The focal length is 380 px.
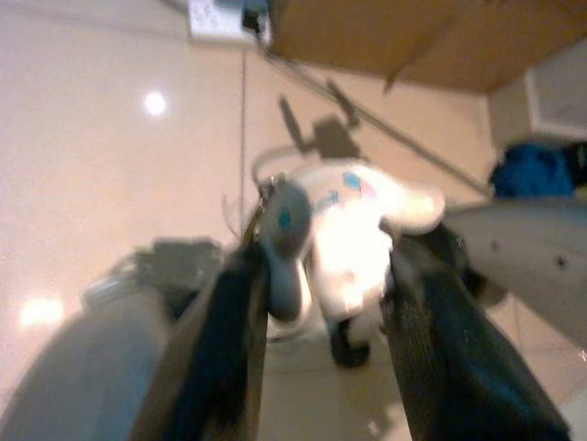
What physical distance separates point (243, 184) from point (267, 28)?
0.26 metres

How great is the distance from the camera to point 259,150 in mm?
645

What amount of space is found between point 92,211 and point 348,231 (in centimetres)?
56.3

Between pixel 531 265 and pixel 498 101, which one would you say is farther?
pixel 498 101

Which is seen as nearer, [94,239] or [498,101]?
[94,239]

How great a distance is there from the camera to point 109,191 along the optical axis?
0.56 metres

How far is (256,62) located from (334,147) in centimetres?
20.5

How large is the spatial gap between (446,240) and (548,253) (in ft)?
0.20

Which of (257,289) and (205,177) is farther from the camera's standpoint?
(205,177)

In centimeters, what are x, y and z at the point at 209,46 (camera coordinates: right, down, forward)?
(-14.7, -29.2, 62.2)

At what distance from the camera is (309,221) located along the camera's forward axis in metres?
0.08

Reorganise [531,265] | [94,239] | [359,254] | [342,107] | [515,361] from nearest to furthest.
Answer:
[515,361], [359,254], [531,265], [94,239], [342,107]

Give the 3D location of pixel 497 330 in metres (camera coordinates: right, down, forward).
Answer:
(0.035, 0.019, 0.066)

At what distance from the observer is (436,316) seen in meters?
0.07

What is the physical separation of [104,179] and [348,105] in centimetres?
44.2

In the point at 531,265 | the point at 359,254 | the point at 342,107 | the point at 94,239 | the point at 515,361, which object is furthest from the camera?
the point at 342,107

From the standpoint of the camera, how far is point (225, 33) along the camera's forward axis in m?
0.62

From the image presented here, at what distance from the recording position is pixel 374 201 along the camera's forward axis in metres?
0.09

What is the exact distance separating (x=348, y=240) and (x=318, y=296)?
1.4cm

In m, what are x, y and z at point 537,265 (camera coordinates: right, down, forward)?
(0.140, 0.026, 0.215)

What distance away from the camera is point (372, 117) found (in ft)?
2.39

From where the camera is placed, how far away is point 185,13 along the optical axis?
1.975 ft

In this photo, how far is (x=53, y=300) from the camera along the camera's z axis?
52.4 cm
